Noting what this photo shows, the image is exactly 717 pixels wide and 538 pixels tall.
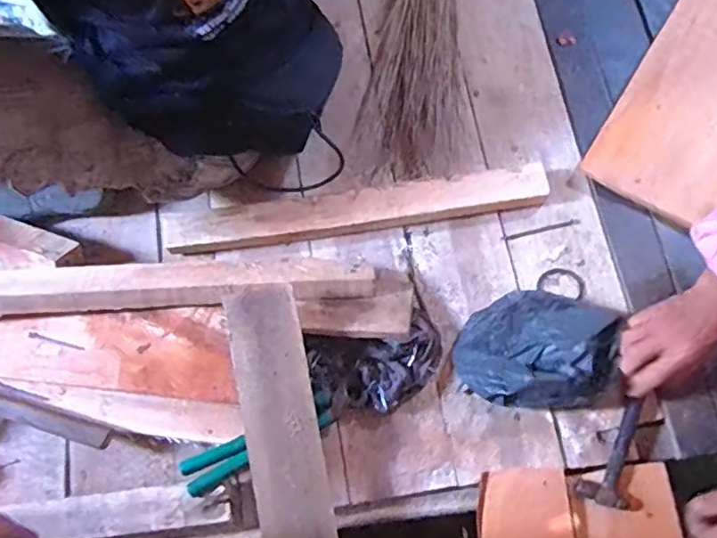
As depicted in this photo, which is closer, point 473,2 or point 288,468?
point 288,468

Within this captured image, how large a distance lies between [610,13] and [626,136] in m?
0.24

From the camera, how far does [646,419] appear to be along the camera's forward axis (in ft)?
2.68

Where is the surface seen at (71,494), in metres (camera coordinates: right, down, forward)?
(-0.373, 0.294, 0.801)

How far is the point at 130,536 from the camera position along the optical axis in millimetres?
760

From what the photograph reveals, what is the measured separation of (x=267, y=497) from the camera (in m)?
0.74

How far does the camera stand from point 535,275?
90.1cm

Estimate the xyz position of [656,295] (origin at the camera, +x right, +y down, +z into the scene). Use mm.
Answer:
(408, 36, 864)

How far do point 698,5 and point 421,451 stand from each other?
0.83m

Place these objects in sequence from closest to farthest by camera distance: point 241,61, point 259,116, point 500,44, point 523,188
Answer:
1. point 241,61
2. point 259,116
3. point 523,188
4. point 500,44

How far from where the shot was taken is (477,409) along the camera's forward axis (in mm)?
835

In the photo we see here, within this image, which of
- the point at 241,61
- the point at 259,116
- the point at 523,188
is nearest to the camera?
the point at 241,61

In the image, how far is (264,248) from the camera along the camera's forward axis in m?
0.91

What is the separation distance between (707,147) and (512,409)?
47.5 centimetres

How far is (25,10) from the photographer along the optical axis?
1.11 metres

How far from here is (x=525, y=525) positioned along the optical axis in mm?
768

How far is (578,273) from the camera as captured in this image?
89.9 cm

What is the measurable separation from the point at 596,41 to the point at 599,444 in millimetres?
631

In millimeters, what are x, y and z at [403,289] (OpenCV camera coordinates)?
(63, 30, 877)

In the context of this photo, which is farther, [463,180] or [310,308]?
[463,180]

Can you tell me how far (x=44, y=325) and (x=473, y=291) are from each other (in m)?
0.59

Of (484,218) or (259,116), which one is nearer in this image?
(259,116)

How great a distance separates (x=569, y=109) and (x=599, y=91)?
0.169 ft
